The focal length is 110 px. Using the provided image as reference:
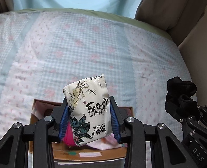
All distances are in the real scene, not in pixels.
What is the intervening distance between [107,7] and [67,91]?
1.024 metres

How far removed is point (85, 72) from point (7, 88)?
0.357 meters

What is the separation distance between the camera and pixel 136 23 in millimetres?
706

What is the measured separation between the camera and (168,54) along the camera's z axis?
65.0 cm

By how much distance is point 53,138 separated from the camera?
6.6 cm

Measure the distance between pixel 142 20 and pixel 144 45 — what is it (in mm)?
342

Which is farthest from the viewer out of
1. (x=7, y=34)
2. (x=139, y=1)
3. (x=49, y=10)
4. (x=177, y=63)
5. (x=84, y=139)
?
(x=139, y=1)

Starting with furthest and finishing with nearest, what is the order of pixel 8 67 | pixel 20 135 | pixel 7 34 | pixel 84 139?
1. pixel 7 34
2. pixel 8 67
3. pixel 84 139
4. pixel 20 135

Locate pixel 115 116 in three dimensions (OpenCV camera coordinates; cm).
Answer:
(1.1, 2.8, 9.0)

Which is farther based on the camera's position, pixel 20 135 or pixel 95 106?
pixel 95 106

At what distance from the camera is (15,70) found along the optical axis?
1.206 ft

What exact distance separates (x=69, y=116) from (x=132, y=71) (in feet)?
1.534

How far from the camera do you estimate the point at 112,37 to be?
57.3 cm

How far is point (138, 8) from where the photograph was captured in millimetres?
701

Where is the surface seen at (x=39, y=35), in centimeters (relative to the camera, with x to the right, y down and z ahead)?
(-34.0, -25.3, 46.5)

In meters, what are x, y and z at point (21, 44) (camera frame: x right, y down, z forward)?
(-0.422, -0.196, 0.419)

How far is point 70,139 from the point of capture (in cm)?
28.7

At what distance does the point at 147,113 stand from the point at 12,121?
1.851 ft

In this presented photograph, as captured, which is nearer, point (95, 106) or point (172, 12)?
point (95, 106)

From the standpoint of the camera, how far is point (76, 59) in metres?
0.467

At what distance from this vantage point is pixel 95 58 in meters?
0.492

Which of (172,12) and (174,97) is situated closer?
(174,97)

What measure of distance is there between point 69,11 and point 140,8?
1.823 feet
